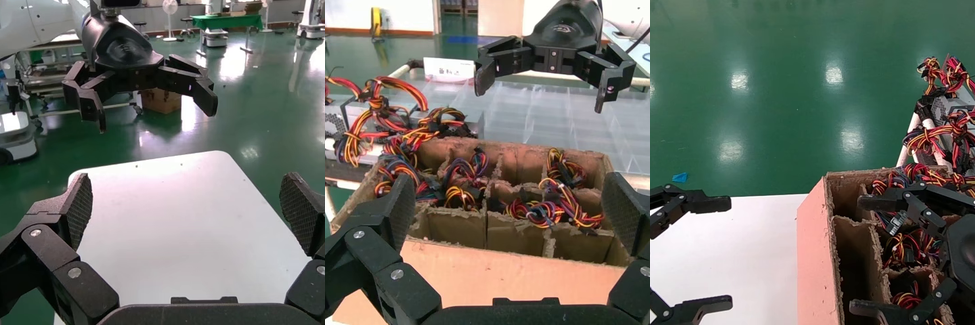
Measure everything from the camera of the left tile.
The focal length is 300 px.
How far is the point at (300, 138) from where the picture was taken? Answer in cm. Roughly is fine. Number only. 265
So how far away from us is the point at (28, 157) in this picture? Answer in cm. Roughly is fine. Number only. 251
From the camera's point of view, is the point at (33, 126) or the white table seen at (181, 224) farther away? point at (33, 126)
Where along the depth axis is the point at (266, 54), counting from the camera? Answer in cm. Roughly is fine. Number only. 528
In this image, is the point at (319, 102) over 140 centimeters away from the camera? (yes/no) yes
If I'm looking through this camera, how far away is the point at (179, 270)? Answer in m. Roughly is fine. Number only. 0.66
